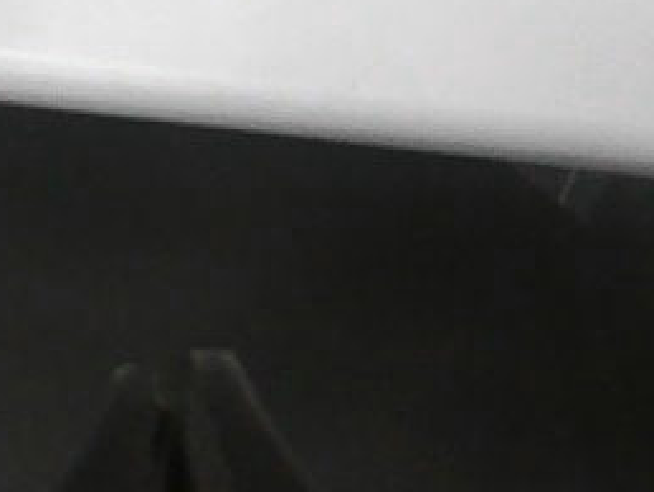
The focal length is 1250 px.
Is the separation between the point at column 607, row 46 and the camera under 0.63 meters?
yep
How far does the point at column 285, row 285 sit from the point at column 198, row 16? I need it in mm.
711 millimeters
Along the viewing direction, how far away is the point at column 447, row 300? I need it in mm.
1125 millimeters
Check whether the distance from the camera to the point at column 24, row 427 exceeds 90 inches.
nope
